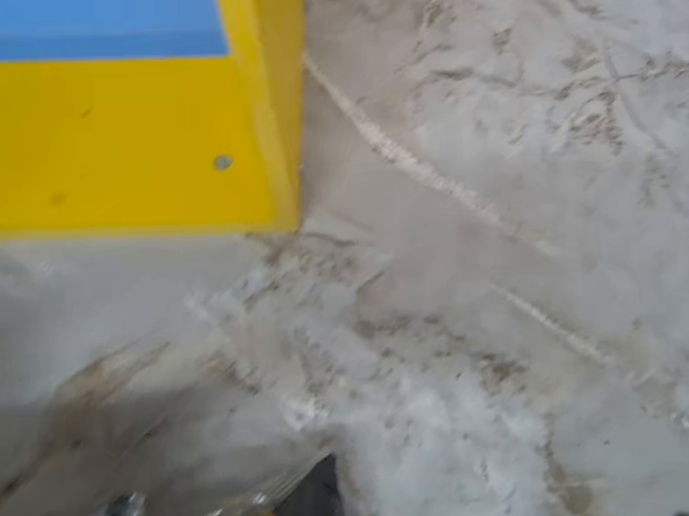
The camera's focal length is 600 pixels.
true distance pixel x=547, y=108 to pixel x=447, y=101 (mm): 61
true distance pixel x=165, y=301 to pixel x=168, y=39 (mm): 148
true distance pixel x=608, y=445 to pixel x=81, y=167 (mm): 301
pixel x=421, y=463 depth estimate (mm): 282
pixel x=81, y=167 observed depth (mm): 334
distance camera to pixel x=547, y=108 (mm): 354
